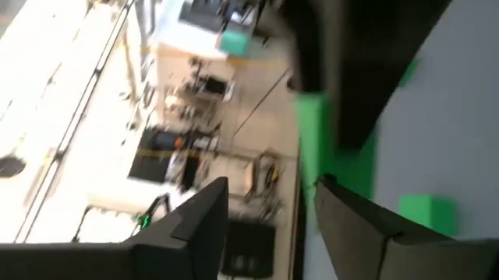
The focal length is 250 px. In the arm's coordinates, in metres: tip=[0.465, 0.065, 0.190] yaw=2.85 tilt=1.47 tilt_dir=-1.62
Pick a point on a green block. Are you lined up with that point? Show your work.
Green block: pixel (313, 133)
Spot straight below the gripper: right of the picture
Offset right in the picture ≈ 0.026 m (measured parallel to the ground, though from here the point appears left of the landing spot)
Offset up in the picture ≈ 0.009 m
Picture right, in the arm's axes = (cos(yaw), sin(yaw)) = (cos(2.85), sin(2.85)) = (-0.958, 0.287)
Picture up, in the arm's axes = (-sin(yaw), cos(yaw)) = (-0.287, -0.958)
Move = offset right × picture right + offset up × picture up = 0.026 × (-0.958, 0.287) + 0.009 × (-0.287, -0.958) = (-0.027, -0.001) m
Goal = tip + move = (0.465, 0.065) + (-0.027, -0.001) = (0.438, 0.064) m
Distance to move = √((-0.027)² + (-0.001)²) = 0.027 m
Lined up (within 0.02 m)? 0.027 ≥ 0.02, so no
